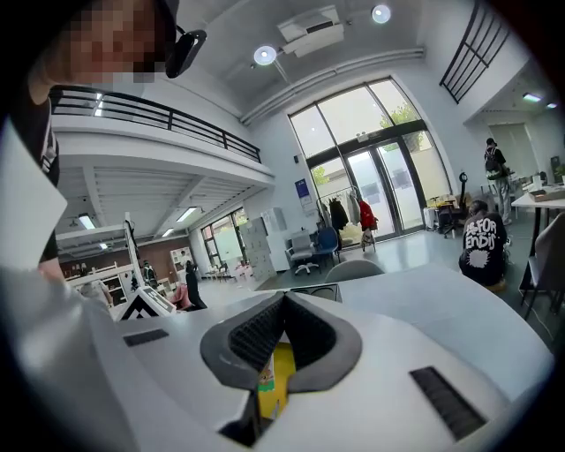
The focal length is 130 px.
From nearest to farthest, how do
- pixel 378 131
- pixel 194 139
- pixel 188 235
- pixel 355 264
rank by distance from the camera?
pixel 355 264 < pixel 194 139 < pixel 378 131 < pixel 188 235

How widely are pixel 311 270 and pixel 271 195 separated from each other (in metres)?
2.367

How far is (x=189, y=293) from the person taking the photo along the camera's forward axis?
1.806 meters

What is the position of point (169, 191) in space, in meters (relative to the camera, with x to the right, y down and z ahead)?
(-2.643, -0.837, 2.415)

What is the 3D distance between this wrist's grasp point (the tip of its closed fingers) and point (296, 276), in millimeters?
2920

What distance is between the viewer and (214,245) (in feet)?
17.298

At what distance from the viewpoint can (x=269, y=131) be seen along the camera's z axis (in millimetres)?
3651

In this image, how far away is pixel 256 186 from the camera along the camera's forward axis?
3.925 metres

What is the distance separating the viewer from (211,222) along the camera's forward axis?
5.244m

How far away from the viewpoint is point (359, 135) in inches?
112.61

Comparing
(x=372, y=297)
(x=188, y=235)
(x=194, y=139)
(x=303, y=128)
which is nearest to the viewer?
(x=372, y=297)

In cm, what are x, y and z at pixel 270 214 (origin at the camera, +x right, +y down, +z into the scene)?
(-39.1, -37.1, 357.2)

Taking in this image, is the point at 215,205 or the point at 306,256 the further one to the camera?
the point at 215,205

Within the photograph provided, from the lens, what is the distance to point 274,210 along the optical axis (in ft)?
11.612

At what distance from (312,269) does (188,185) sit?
3.357 m

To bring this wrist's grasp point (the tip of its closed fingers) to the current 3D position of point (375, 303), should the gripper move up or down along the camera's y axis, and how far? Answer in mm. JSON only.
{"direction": "down", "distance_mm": 226}

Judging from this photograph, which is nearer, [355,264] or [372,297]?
[372,297]

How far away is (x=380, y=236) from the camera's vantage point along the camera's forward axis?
3.059 metres

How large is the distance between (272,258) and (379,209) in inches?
122.84

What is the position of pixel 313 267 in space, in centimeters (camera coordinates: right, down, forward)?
(65.8, 92.0, 293.7)

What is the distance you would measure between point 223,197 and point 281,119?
3076 millimetres

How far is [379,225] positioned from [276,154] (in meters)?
3.465

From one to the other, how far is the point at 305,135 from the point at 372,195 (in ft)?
8.479

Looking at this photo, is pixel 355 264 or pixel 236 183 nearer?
pixel 355 264

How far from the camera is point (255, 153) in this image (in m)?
3.715

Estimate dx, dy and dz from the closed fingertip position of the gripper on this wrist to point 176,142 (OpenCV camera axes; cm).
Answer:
(-158.6, -130.1, 131.8)

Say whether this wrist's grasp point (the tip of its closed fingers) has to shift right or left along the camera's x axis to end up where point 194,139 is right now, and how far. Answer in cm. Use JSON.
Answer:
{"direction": "left", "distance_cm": 147.8}
